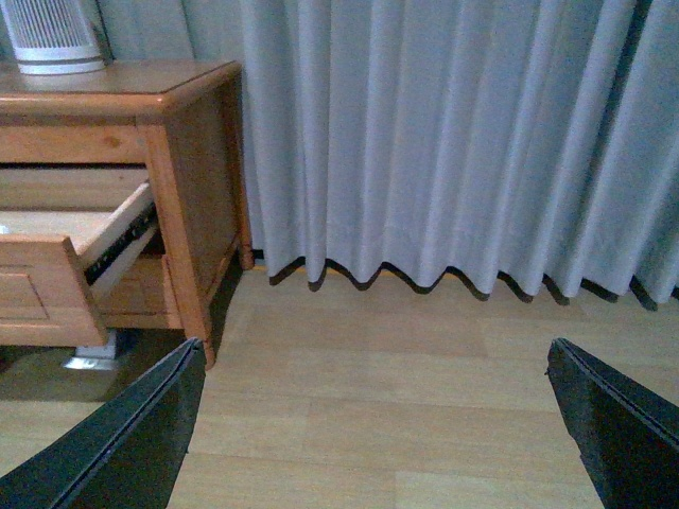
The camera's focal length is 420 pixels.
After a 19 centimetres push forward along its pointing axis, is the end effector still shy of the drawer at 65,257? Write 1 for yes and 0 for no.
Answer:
1
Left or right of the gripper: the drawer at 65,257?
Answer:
Left
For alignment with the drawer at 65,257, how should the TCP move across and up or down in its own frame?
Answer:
Left by 27.4 centimetres and down by 13.1 centimetres
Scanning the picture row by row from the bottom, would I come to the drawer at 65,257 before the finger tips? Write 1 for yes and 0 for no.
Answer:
0
